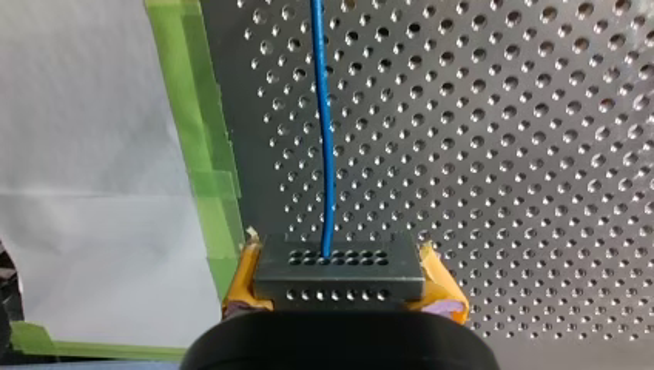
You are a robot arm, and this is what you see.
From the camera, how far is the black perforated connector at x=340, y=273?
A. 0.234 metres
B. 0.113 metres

B

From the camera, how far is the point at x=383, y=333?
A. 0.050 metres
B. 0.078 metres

B

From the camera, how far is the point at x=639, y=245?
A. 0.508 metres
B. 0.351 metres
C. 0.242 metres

B

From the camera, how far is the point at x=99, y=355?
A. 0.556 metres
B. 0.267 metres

A

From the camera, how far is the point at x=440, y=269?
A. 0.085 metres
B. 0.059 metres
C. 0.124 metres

C

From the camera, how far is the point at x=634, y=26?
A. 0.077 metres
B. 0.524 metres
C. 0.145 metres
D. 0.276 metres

D

